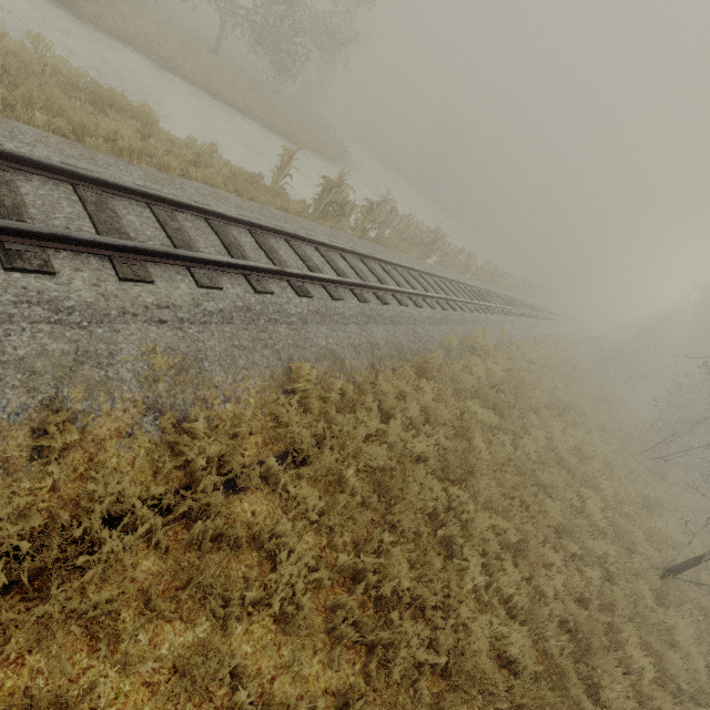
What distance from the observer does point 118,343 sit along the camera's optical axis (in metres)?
3.81

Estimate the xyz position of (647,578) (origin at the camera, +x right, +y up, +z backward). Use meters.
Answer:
(6.47, -4.95, -7.86)

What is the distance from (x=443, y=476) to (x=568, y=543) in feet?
10.9

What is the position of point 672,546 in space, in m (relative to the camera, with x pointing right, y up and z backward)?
(9.04, -5.44, -10.09)

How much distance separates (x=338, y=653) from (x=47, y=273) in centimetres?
482

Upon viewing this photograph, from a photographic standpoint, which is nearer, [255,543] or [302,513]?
[255,543]

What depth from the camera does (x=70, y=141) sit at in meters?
6.10

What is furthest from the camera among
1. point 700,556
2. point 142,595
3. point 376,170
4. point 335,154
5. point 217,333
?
point 376,170

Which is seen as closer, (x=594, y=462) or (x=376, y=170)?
(x=594, y=462)

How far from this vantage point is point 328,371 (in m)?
6.02

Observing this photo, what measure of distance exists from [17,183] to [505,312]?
19.7 m

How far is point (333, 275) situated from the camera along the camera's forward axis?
839 cm

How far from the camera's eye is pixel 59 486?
3.01 m

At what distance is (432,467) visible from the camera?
6277mm

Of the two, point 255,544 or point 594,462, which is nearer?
point 255,544

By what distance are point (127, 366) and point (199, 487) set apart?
4.77ft

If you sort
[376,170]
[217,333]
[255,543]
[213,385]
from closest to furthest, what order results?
[255,543]
[213,385]
[217,333]
[376,170]

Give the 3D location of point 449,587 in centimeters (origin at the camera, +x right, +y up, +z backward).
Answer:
(127, -312, -477)

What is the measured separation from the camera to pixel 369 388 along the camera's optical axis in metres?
6.57

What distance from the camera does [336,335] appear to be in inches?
268

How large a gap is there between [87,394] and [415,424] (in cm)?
525

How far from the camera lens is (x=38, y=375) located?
3.10 m
